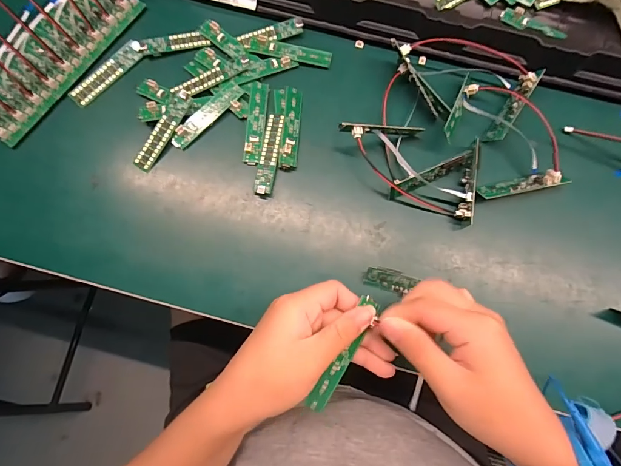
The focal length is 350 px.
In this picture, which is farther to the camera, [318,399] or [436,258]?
[436,258]

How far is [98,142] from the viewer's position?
0.348m

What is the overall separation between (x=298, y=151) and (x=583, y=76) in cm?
29.1

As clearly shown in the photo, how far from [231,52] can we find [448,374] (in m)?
0.349

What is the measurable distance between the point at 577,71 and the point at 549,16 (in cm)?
7.4

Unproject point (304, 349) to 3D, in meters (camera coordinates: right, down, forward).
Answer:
(-0.004, 0.073, 0.222)

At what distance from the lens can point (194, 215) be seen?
1.099 feet

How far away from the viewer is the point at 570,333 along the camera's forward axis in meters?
0.311

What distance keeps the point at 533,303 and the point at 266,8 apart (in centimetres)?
39.3

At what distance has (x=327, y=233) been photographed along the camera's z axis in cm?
32.9

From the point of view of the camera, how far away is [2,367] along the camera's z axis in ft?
3.327

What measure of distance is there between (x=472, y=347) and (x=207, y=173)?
269 mm

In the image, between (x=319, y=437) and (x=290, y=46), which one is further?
(x=290, y=46)

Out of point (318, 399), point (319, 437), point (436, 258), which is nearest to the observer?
point (318, 399)

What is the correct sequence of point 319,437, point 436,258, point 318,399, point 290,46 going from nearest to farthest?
1. point 318,399
2. point 319,437
3. point 436,258
4. point 290,46

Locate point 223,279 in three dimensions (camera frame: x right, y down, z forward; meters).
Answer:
(-0.080, 0.043, 0.326)

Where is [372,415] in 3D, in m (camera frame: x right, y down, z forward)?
(0.056, 0.166, 0.320)

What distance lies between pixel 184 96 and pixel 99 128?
0.093 meters

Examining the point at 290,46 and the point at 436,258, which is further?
the point at 290,46

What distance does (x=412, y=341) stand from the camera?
0.221 m

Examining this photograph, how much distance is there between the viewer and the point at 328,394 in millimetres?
244

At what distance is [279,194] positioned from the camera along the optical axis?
341 mm

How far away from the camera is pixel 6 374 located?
1019 millimetres
